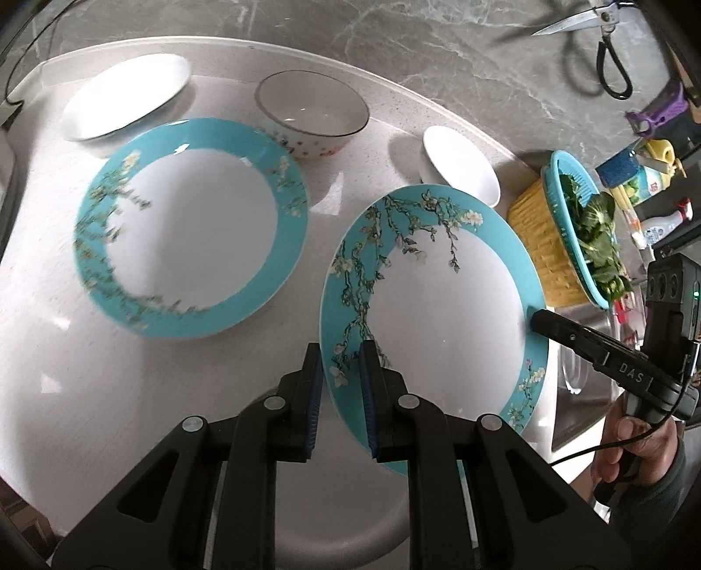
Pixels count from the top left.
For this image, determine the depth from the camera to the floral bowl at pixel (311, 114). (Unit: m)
Around 0.31 m.

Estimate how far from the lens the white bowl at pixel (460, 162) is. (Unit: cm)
The depth is 38 cm.

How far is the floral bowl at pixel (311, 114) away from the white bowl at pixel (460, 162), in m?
About 0.25 m.

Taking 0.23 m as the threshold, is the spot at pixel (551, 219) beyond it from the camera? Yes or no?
Yes.

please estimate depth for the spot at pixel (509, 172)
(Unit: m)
The camera is 0.44 m from the spot at pixel (509, 172).

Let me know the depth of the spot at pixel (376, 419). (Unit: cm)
Its depth is about 8 cm.

